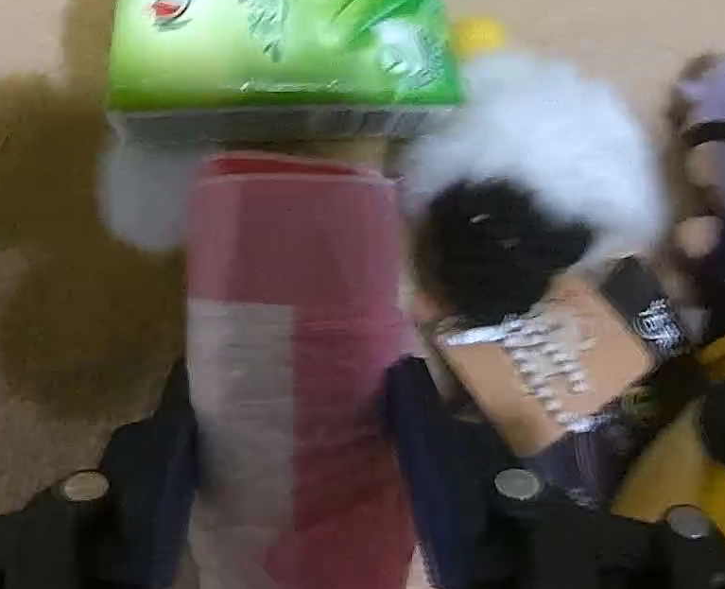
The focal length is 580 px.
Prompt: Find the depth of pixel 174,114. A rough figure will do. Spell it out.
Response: one hundred eight millimetres

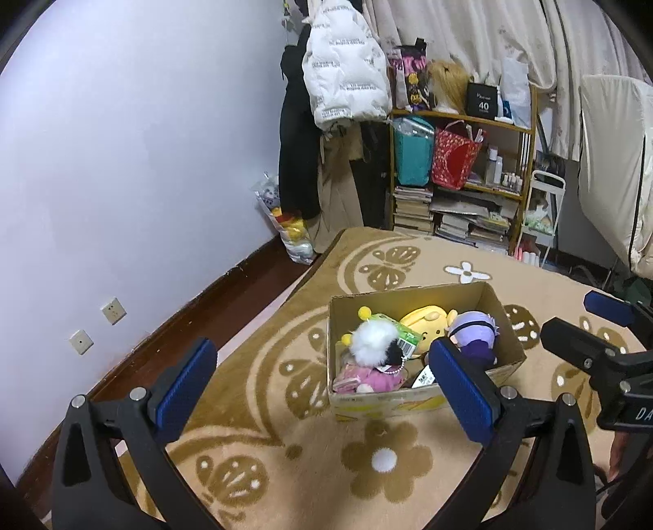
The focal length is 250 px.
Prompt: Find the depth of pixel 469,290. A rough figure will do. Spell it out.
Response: three hundred thirty millimetres

